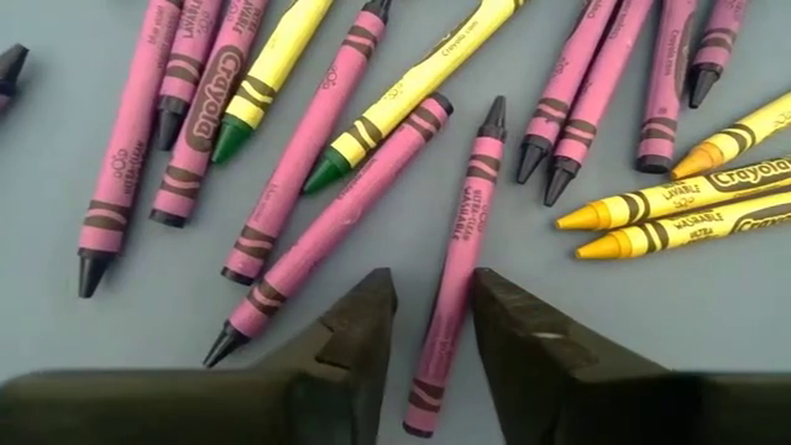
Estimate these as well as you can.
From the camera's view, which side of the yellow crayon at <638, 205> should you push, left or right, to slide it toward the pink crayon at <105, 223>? Right.
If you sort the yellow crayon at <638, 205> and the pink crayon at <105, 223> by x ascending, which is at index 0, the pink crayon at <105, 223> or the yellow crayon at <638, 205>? The pink crayon.
